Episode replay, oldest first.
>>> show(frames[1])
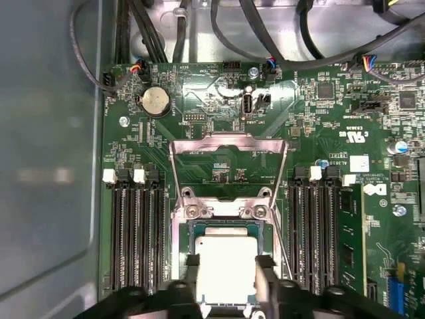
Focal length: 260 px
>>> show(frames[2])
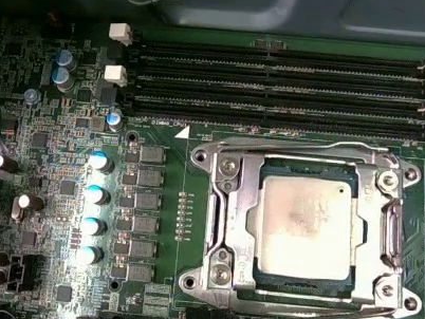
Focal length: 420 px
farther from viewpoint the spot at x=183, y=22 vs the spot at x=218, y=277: the spot at x=183, y=22
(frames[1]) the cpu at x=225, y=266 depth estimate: 6.9 inches
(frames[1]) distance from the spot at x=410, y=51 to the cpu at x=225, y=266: 8.4 inches
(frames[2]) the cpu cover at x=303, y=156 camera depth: 7.4 inches
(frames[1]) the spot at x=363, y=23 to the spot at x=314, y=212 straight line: 6.1 inches
